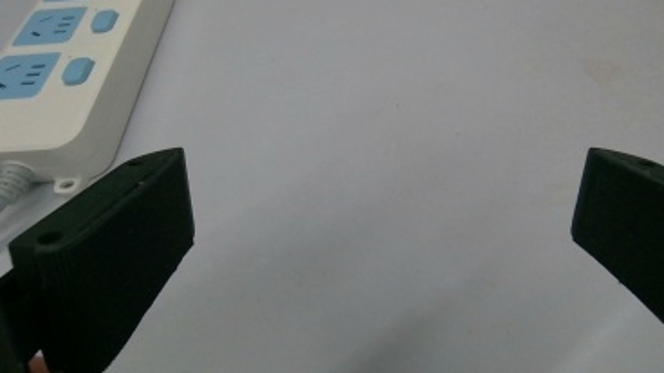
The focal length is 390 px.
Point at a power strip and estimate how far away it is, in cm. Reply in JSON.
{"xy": [55, 94], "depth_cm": 19.5}
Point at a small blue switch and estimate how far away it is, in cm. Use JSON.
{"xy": [78, 69], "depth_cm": 20.0}
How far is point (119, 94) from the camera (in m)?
0.21
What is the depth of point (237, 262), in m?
0.17
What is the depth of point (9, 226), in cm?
18.6
